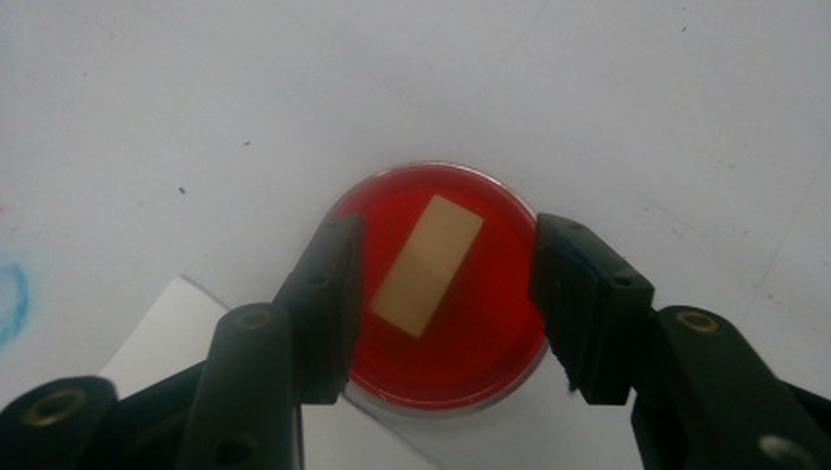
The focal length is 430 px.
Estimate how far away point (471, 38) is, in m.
0.17
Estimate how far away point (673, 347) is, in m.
0.06
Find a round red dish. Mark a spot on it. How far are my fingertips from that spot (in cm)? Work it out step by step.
Where the fingertips would meet: at (448, 259), depth ≈ 11.2 cm
Round red dish: at (487, 312), depth ≈ 13.0 cm
Forward = object depth − fingertip depth = 13.0 − 11.2 = 1.8 cm
Right of the fingertips ≈ 1.3 cm
Down from the fingertips ≈ 1.7 cm
Total distance = √(forward² + right² + down²) = √(1.8² + 1.3² + 1.7²) = 2.8 cm
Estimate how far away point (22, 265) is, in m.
0.15
